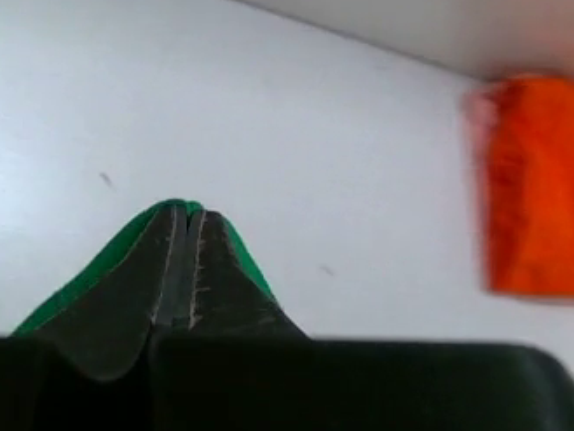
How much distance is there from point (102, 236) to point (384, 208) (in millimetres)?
282

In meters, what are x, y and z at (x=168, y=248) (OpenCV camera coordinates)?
(-0.020, 0.006, 0.116)

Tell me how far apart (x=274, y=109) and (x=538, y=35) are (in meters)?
0.273

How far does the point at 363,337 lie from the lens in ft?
1.991

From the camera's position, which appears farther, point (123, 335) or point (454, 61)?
point (454, 61)

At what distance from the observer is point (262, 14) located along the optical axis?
1.951ft

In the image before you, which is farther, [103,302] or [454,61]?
[454,61]

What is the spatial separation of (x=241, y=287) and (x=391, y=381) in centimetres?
6.6

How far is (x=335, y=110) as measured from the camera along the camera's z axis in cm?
63.1

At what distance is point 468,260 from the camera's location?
71.3 centimetres

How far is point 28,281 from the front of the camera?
43.7 centimetres

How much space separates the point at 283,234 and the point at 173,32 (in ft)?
0.617

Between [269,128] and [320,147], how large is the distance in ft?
0.182

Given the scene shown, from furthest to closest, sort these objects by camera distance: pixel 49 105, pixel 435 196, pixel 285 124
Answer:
1. pixel 435 196
2. pixel 285 124
3. pixel 49 105

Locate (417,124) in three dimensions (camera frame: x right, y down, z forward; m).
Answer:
(0.130, -0.092, 0.697)

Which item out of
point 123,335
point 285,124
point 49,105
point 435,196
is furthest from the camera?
point 435,196

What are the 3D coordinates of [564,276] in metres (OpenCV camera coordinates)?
(0.284, 0.061, 0.745)

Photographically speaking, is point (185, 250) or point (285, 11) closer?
point (185, 250)

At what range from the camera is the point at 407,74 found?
0.700 metres

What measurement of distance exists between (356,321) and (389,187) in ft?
0.437

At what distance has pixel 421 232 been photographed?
67.5cm

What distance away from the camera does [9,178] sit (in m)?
0.439

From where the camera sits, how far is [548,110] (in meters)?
0.742
